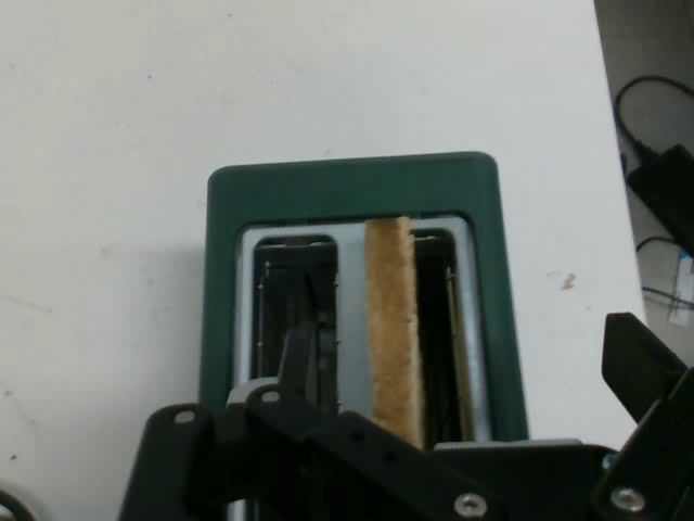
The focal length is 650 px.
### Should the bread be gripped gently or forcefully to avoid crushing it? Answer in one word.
Gently

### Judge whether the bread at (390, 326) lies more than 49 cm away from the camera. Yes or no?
No

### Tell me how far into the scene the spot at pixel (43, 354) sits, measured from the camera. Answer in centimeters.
The spot at pixel (43, 354) has a depth from the camera of 43.4 cm.

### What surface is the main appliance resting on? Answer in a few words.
A white tabletop

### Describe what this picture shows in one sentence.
A black gripper is positioned over a green toaster with a slice of bread at one of its two slots, on a white table.

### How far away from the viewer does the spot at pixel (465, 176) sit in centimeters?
As far as I can tell, the spot at pixel (465, 176) is 28.4 cm from the camera.

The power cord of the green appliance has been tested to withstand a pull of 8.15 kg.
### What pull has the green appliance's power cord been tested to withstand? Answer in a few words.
8.15 kg

